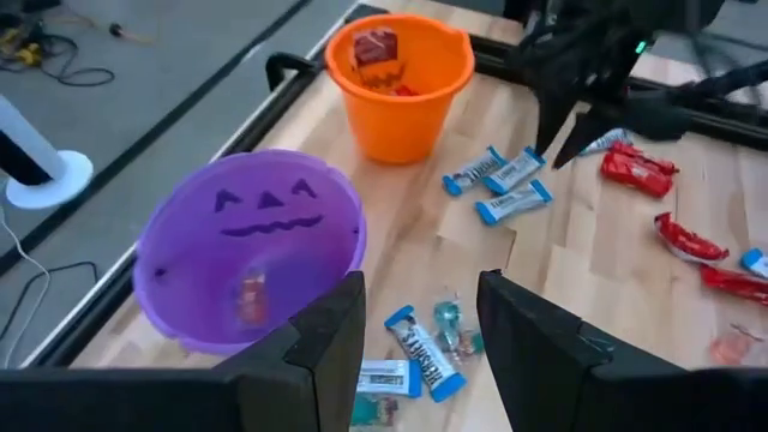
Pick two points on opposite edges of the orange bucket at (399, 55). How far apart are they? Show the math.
Actual span ~ 15.3 cm
Edges: (328, 47), (446, 110)
Span in the image = sqrt((446 - 328)**2 + (110 - 47)**2) = 134 px
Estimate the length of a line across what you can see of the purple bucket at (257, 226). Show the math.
Actual span ~ 17.9 cm
Edges: (146, 315), (341, 174)
Span in the image = sqrt((341 - 146)**2 + (315 - 174)**2) = 241 px
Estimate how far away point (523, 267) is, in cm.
44.1
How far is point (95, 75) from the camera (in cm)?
191.8
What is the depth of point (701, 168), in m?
0.53
